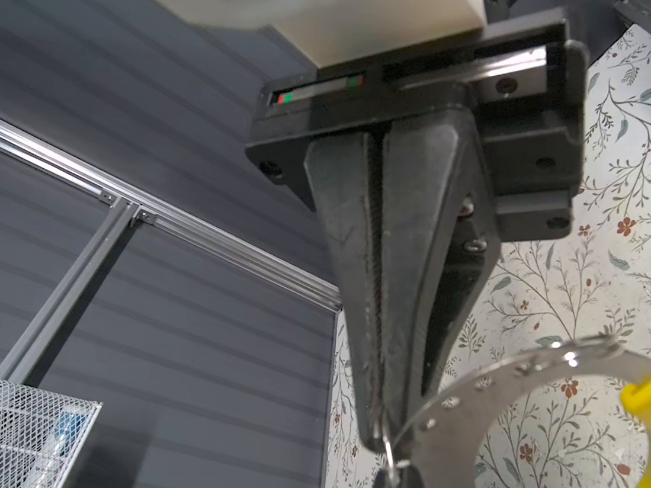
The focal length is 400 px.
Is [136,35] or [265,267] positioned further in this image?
[265,267]

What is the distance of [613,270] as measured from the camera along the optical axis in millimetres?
354

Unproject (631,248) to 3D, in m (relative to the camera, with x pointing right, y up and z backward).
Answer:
(0.301, -0.003, -0.346)

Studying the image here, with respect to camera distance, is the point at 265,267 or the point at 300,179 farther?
the point at 265,267

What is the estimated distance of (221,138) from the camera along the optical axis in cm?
73.3

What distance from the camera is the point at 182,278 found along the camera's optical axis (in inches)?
31.47

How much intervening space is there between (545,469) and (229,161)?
2.148ft

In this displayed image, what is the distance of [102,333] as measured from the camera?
2.206 feet

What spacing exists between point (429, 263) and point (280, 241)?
0.786 meters

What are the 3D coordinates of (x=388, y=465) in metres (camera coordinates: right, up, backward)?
(0.015, -0.048, -0.089)

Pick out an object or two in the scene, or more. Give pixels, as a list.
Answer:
- small split ring (391, 463)
- keyring (503, 385)

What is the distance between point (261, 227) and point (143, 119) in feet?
0.864

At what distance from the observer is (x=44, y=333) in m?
0.616

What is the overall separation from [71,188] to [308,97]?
0.791 m

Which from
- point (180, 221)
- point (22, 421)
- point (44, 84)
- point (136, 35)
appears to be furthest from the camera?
point (180, 221)

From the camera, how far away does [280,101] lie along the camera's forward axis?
13.1 centimetres

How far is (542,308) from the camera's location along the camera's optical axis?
1.354ft

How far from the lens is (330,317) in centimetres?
93.9
